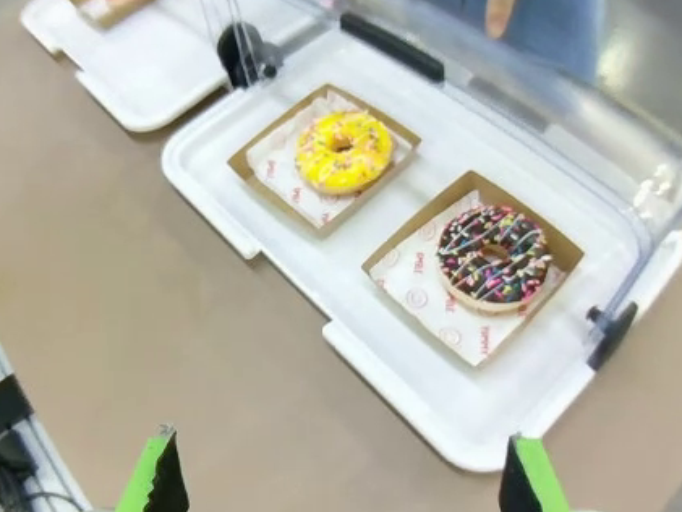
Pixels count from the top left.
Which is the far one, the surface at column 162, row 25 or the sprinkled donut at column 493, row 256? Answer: the surface at column 162, row 25
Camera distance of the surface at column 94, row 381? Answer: approximately 0.492 meters
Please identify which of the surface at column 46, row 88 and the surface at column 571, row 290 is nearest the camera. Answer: the surface at column 571, row 290
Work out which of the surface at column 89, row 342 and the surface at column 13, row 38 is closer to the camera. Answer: the surface at column 89, row 342
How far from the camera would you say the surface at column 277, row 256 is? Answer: approximately 0.525 meters
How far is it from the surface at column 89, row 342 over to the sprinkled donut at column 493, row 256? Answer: approximately 0.373 meters
